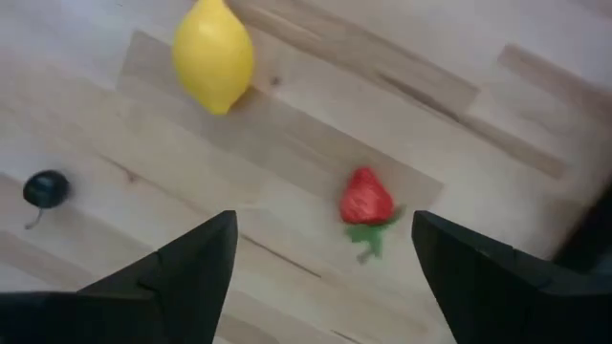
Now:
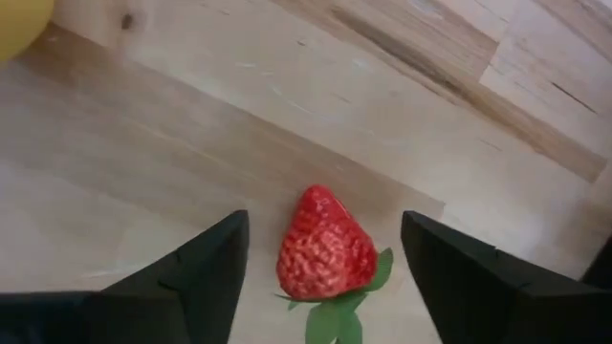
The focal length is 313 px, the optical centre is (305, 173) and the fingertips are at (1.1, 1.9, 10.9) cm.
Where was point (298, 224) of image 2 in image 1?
[356, 187]
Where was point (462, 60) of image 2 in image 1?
[456, 99]
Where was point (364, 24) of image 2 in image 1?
[397, 81]
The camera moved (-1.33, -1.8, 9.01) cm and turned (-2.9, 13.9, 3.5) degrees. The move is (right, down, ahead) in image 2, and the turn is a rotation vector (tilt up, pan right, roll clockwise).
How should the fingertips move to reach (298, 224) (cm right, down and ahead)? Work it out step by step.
Match in image 1: (356, 187)
Lens distortion: small
Corrected for the turn = (356, 187) rotated by (2.9, -13.9, -3.5) degrees = (280, 170)
Parallax in y = 170 - 224 = -54 px
Pixels from centre = 170 - 173 = -3 px
Depth = (focal length × move down - pixels from centre × move ahead) / parallax = (313 × (-1.8) - (-3) × 9.01) / (-54) = (-563.4 - (-27.03)) / (-54) = -536.37 / (-54) = 9.9 cm
Right of the camera = (x - centre x) × depth / focal length = (298 - 305) × 9.9 / 313 = -0.2 cm
Down from the camera = (y - centre y) × depth / focal length = (224 - 173) × 9.9 / 313 = 1.6 cm
Offset = (right, down, depth) - fingertips = (-0.2, 1.6, 9.9) - (1.1, 1.9, 10.9) = (-1.3, -0.3, -1.0) cm
Between the fingers? yes
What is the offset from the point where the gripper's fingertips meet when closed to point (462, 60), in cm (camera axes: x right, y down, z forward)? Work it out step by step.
Match in image 1: (456, 99)
Lens distortion: small
Corrected for the turn = (456, 99) rotated by (2.9, -13.9, -3.5) degrees = (367, 82)
Parallax in x = 367 - 462 = -95 px
Pixels from centre = 367 - 305 = 62 px
Depth = (focal length × move right - pixels from centre × move ahead) / parallax = (313 × (-1.33) - 62 × 9.01) / (-95) = (-416.29 - 558.62) / (-95) = -974.91 / (-95) = 10.3 cm
Right of the camera = (x - centre x) × depth / focal length = (462 - 305) × 10.3 / 313 = 5.2 cm
Down from the camera = (y - centre y) × depth / focal length = (60 - 173) × 10.3 / 313 = -3.7 cm
Offset = (right, down, depth) - fingertips = (5.2, -3.7, 10.3) - (1.1, 1.9, 10.9) = (4.1, -5.6, -0.6) cm
Between the fingers? no
